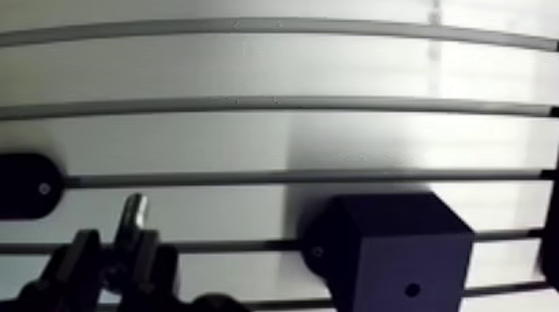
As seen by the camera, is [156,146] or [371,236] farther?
[156,146]

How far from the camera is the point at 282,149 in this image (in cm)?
34.3

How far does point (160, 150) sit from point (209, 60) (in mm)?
66

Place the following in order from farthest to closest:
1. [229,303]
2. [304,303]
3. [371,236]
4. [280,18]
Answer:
[304,303] → [280,18] → [371,236] → [229,303]

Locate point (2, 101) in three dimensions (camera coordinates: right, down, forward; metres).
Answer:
(-0.180, -0.039, 0.308)

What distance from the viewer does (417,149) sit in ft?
1.165

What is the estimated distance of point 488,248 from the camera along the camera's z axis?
0.387 meters

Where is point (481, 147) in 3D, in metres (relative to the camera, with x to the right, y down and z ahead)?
(0.148, -0.008, 0.361)

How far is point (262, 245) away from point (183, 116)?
0.358ft

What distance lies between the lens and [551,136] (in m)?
0.366

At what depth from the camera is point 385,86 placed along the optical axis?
13.33 inches

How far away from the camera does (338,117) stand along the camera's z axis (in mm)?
342

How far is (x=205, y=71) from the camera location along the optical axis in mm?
322

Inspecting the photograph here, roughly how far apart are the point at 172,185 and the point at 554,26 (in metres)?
0.300

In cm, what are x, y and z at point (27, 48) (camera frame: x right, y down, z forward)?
(-15.8, -7.2, 30.1)

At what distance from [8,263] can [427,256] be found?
0.288 meters

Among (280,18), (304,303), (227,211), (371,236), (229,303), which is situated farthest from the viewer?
(304,303)

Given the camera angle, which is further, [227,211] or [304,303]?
[304,303]

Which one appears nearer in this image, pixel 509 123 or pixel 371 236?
pixel 371 236

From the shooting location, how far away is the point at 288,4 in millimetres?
316

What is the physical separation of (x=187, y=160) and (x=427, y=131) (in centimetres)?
16.4

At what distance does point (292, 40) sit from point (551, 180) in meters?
0.234

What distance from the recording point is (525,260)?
1.299 feet
